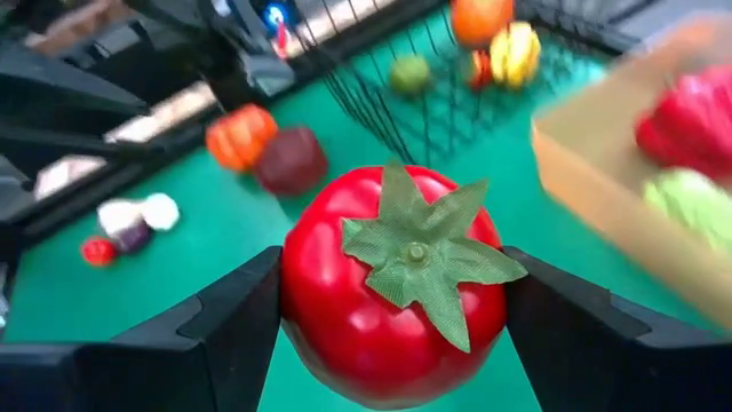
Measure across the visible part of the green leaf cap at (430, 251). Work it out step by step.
Physical size: about 3.7 cm
Endpoints: (393, 302), (484, 180)
Apparent size = sqrt((484 - 393)^2 + (302 - 180)^2) = 152 px
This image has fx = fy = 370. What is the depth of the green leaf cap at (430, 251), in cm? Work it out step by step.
Depth = focal length * physical size / apparent size = 370 * 3.7 / 152 = 9.0 cm
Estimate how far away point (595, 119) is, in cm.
31.3
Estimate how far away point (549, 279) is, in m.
0.09
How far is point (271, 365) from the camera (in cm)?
29.7
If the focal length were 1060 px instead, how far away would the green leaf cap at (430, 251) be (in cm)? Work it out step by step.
Depth = focal length * physical size / apparent size = 1060 * 3.7 / 152 = 25.8 cm
